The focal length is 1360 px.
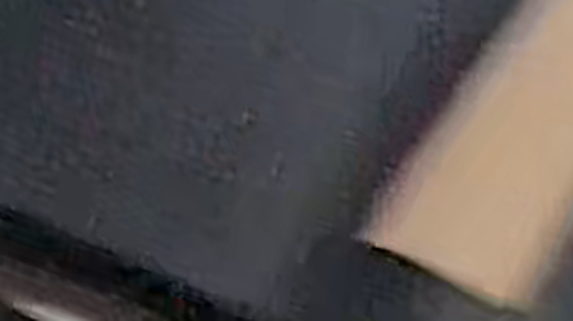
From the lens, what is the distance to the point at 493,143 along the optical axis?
573mm

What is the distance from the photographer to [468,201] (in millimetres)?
563

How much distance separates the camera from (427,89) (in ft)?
1.947

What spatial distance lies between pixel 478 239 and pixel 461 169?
0.035 meters

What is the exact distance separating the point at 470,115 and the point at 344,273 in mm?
87

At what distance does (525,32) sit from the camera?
590 millimetres

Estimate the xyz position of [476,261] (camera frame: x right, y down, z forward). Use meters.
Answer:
(0.076, 0.041, 0.547)

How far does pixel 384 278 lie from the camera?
0.563 m

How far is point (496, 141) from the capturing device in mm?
573

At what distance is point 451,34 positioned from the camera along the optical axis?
1.970 feet

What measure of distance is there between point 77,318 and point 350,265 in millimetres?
113

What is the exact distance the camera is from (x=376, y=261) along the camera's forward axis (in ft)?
1.859

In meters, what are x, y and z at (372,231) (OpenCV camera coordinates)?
(0.036, 0.030, 0.570)

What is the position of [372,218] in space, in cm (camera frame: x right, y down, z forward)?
(3.6, 2.4, 57.3)

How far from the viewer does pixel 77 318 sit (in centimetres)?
55.7
